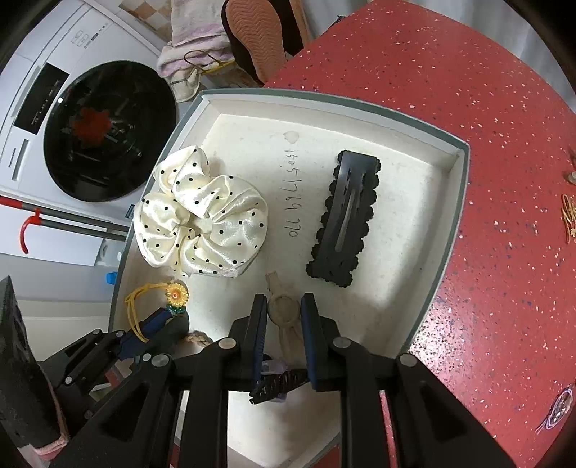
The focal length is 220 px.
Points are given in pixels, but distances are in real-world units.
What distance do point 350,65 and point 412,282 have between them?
0.193 metres

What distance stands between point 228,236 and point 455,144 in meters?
0.151

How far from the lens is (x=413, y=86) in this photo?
0.420 feet

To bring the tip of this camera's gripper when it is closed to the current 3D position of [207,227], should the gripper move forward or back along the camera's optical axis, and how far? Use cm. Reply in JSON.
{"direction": "forward", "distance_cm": 3.5}

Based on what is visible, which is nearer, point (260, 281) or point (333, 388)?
point (333, 388)

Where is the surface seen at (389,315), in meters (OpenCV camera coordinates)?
(0.063, 0.041, 0.116)

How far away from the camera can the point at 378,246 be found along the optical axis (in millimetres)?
124

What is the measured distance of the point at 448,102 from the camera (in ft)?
0.381

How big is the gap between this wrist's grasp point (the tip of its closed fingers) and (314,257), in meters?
0.035

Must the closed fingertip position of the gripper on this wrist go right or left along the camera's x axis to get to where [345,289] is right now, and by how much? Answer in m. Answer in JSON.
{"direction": "right", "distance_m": 0.036}

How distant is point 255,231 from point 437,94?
0.190 metres

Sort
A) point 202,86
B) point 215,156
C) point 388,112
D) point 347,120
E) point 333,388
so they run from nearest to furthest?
point 333,388 < point 388,112 < point 347,120 < point 215,156 < point 202,86

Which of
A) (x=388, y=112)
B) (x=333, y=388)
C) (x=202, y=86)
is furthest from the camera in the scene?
(x=202, y=86)

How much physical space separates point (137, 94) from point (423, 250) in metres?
0.793

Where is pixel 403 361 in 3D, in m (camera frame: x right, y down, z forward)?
(0.043, 0.041, 0.063)

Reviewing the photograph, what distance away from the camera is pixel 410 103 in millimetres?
128

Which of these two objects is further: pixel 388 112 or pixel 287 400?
pixel 287 400

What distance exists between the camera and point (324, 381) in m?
0.062

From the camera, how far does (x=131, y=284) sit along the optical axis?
0.580 feet

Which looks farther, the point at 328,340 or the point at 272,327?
the point at 272,327

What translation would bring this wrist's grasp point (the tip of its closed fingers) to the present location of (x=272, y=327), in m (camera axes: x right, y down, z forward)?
(-0.007, 0.016, 0.008)

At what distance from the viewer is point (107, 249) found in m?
0.759

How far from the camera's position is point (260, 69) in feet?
1.139

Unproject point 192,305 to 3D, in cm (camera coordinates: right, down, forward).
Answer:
(-7.1, 4.7, 16.2)

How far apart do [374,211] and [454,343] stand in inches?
4.06

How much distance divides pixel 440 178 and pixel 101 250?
1.094 meters

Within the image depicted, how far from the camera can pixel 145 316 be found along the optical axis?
18.2 centimetres
